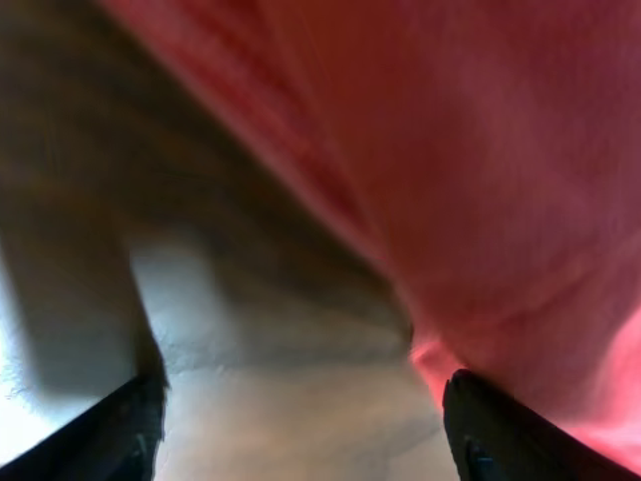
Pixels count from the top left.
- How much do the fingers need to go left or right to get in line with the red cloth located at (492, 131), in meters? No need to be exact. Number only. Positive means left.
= -0.04
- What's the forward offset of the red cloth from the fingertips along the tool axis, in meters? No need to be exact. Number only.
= 0.02
